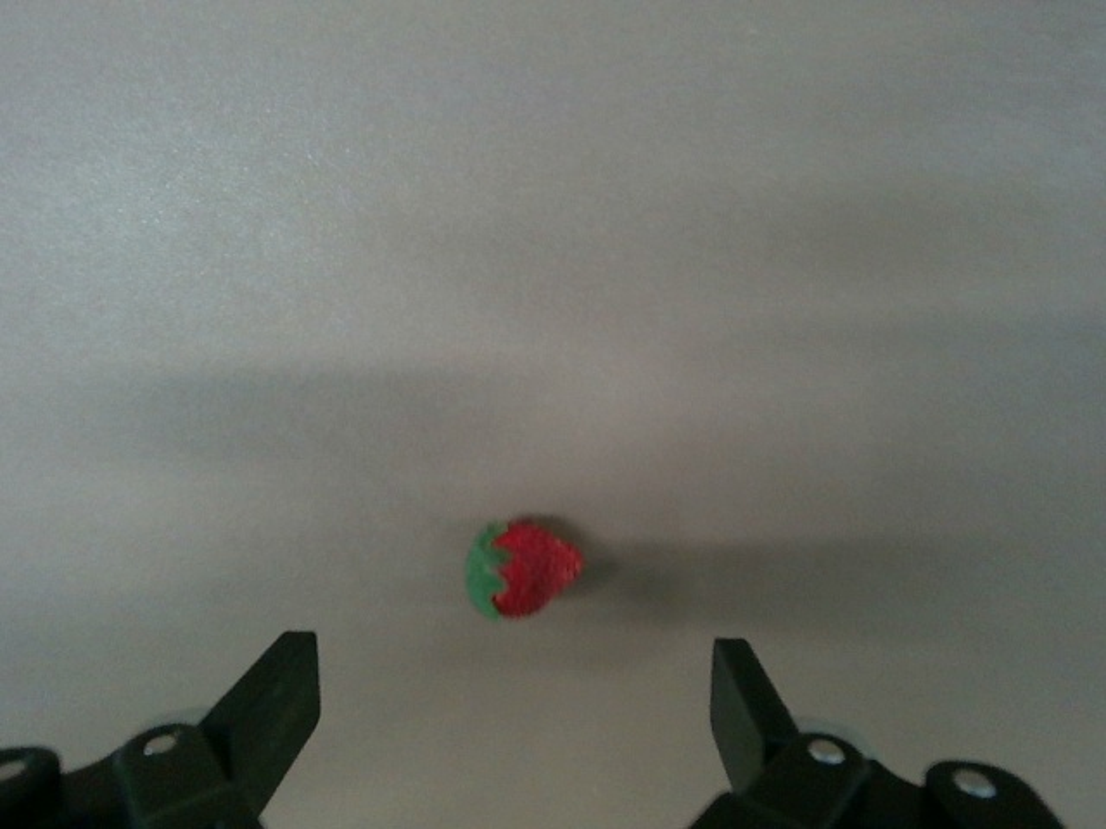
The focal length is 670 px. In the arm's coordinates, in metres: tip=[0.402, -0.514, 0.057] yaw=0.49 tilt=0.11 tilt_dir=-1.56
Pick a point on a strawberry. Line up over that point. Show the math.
Strawberry: pixel (521, 565)
Going straight down, the gripper lands at: (530, 605)
Offset right in the image: about -0.003 m
Offset up in the image: about 0.012 m
Image right, in the arm's axes = (cos(yaw), sin(yaw)) = (cos(0.49), sin(0.49)) = (0.882, 0.471)
Image up, in the arm's axes = (-sin(yaw), cos(yaw)) = (-0.471, 0.882)
Move = offset right * image right + offset up * image up = -0.003 * (0.882, 0.471) + 0.012 * (-0.471, 0.882) = (-0.008, 0.009) m
Goal = tip + move = (0.402, -0.514) + (-0.008, 0.009) = (0.394, -0.505) m
Length of the move = sqrt((-0.008)^2 + 0.009^2) = 0.012 m
Already lined up (within 0.02 m)? 0.012 < 0.02, so yes
